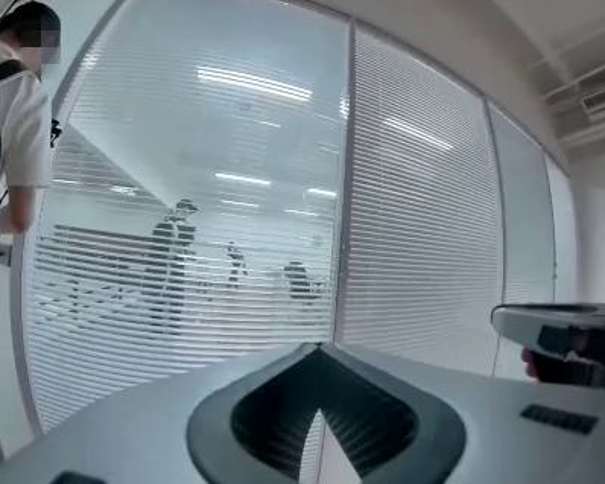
closer to viewer the surface at (493, 89) vs the surface at (481, 329) - The surface at (481, 329).
the surface at (433, 303) camera depth - 30.8in.
the surface at (303, 180) depth - 26.9in.
the surface at (485, 104) or the surface at (412, 334) in front - The surface at (412, 334).
depth of the surface at (126, 326) - 20.3in.
measured distance the surface at (485, 104) to the surface at (412, 334) - 51.9in.
